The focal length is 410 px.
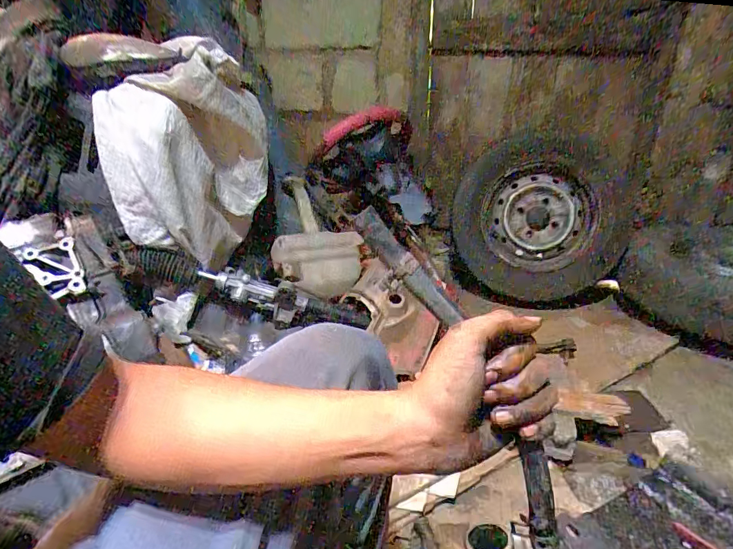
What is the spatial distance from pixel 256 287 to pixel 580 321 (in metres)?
0.870

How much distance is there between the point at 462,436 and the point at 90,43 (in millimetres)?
999

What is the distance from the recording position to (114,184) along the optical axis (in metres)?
0.891

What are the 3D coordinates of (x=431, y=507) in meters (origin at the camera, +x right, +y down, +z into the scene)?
(0.118, 0.429, 0.758)

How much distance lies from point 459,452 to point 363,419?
2.61 inches

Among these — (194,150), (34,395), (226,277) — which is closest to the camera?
(34,395)

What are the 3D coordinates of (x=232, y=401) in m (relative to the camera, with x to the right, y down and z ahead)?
(-0.101, 0.096, 0.313)

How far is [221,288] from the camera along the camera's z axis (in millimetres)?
1026

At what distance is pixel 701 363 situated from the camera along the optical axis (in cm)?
107.5

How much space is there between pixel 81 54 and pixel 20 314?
2.651 ft

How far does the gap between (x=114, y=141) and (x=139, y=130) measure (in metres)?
0.062

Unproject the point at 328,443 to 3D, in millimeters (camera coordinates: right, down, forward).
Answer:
(-26, 115, 281)

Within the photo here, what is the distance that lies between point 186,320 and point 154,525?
2.634 ft

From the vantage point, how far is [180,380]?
323 millimetres

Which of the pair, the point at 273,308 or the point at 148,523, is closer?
the point at 148,523

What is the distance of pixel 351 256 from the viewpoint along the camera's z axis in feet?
3.654

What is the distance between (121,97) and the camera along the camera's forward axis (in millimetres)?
844

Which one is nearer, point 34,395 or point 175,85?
point 34,395

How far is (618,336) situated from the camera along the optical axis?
44.65 inches

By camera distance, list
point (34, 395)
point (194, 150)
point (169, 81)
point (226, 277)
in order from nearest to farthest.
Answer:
point (34, 395), point (169, 81), point (194, 150), point (226, 277)

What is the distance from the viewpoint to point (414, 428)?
262mm

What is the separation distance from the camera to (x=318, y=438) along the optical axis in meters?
0.283
